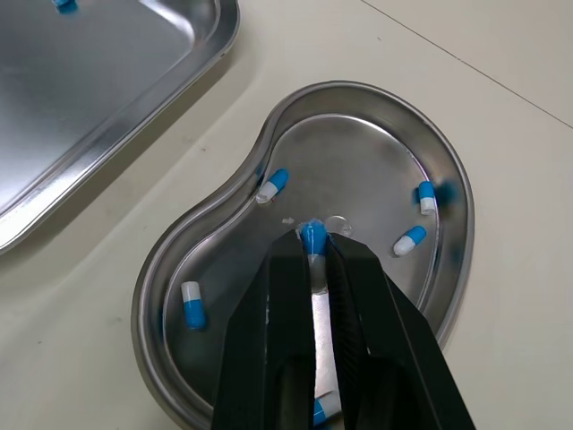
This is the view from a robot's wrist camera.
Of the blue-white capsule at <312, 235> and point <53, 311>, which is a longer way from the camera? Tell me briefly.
I'd go with point <53, 311>.
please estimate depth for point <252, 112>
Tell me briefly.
That's 0.200 m.
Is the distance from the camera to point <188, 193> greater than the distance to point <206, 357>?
Yes
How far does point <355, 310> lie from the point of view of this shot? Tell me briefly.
It's 0.066 m away.
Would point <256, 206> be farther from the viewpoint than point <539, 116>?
No
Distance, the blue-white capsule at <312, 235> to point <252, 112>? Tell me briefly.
That's roughly 0.120 m.
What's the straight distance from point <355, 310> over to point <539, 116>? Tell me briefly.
Close to 0.260 m.
